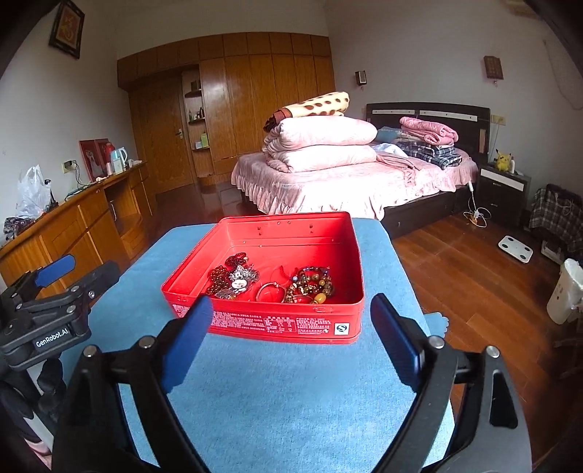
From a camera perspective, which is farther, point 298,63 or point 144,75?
point 298,63

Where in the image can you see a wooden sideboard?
(91, 215)

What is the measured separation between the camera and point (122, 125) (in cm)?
240.9

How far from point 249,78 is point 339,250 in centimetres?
354.9

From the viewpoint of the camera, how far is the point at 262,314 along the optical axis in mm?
227

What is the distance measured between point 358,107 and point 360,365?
12.174 feet

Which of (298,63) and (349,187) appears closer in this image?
(349,187)

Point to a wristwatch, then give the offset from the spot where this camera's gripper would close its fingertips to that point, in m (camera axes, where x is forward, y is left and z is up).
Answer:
(239, 282), offset (0.208, 0.083, -0.032)

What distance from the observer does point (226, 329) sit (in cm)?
25.3

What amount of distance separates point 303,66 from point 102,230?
12.287 ft

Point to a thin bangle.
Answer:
[270,291]

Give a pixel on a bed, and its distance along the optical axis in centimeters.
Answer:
(350, 189), 108.1 centimeters

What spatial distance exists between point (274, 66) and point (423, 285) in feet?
12.009

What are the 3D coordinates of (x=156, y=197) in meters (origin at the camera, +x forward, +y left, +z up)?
(3.276, 2.305, 0.699)

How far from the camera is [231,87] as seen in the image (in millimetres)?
2767

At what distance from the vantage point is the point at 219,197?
2.880m

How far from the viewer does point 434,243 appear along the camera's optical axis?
1278 millimetres

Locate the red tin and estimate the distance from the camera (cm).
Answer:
(277, 233), 43.7 cm

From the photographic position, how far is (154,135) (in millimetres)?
3028

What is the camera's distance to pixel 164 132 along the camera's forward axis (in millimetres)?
3072

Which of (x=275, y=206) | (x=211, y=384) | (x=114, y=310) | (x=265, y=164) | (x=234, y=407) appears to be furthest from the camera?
(x=265, y=164)

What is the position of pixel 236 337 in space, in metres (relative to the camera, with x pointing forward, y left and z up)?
(0.258, 0.070, -0.126)
